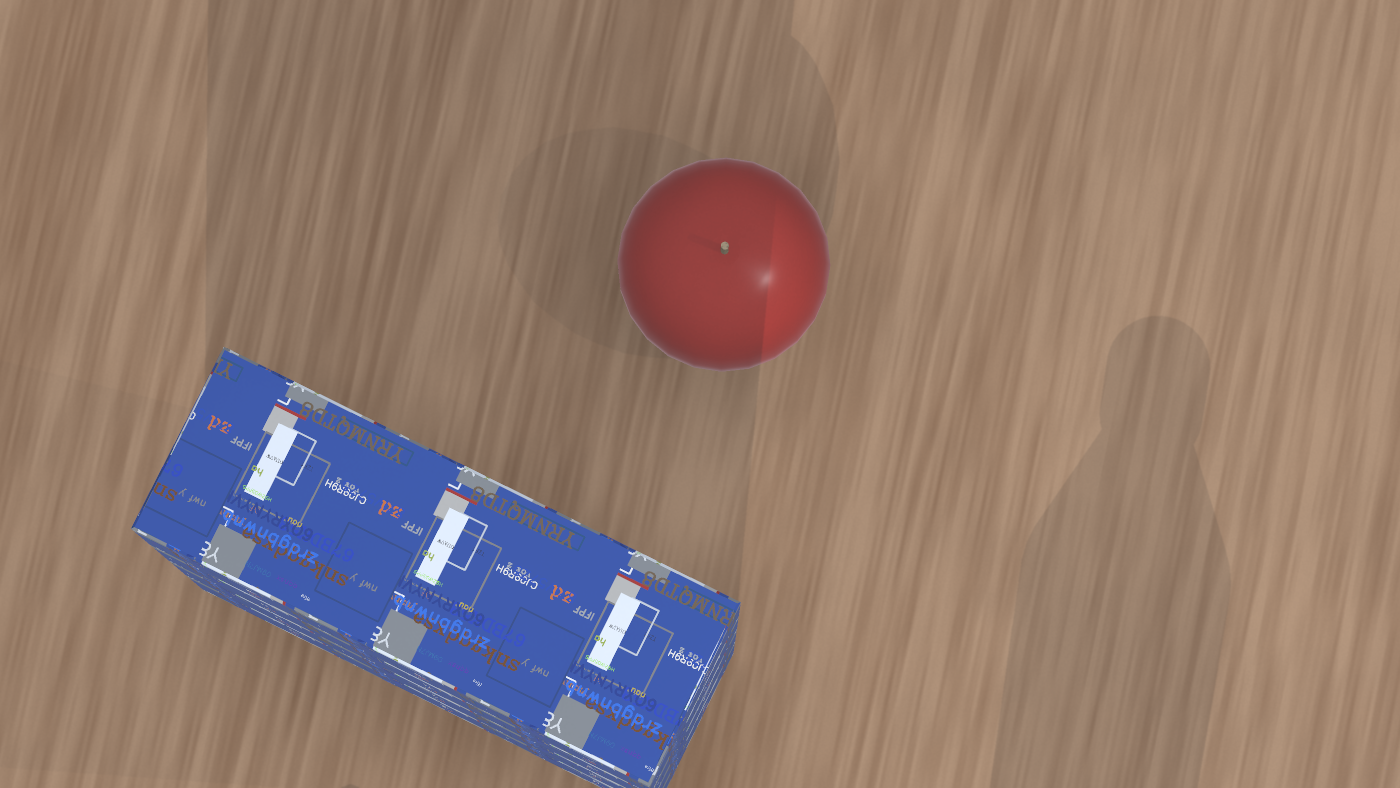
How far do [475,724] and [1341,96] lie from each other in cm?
35.0

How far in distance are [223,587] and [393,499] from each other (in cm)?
11.9

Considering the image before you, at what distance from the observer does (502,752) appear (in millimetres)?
1647

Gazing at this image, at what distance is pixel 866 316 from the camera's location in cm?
166.4

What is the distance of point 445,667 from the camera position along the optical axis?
143.0 centimetres

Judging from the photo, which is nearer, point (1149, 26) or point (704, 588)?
point (704, 588)

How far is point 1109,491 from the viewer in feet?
5.44

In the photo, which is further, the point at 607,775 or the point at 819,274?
the point at 819,274

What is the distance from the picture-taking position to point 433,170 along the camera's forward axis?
166.9cm

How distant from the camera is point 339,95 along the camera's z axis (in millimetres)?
1672

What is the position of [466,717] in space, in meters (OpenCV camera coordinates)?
(-0.074, 0.102, 1.614)

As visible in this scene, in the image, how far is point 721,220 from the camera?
63.17 inches

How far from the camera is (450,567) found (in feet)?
4.70

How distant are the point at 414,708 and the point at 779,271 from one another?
18.8 centimetres

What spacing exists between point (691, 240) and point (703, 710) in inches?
5.92

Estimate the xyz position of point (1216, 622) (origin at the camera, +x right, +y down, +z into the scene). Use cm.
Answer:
(16.8, 7.4, 165.2)
